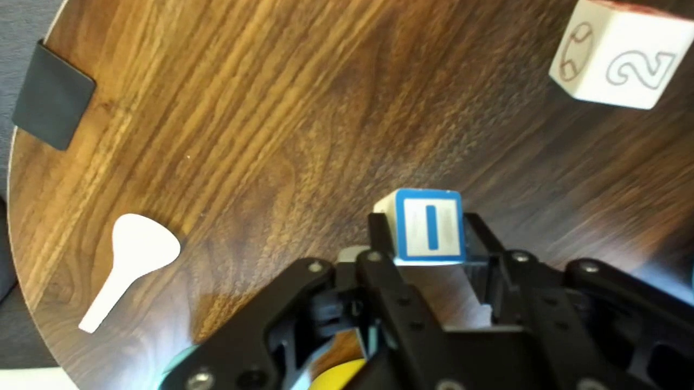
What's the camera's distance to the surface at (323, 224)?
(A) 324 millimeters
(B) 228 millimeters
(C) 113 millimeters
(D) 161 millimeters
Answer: (B) 228 millimeters
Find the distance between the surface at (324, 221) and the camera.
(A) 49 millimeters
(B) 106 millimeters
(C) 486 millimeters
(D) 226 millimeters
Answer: (D) 226 millimeters
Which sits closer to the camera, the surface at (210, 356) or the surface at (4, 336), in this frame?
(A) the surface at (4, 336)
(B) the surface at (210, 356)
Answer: (B) the surface at (210, 356)
